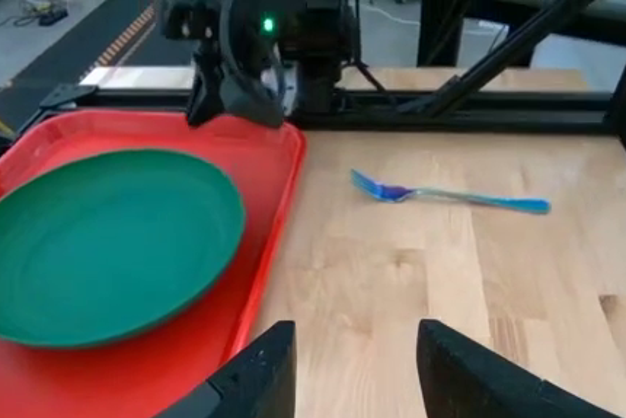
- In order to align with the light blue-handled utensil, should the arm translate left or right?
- right
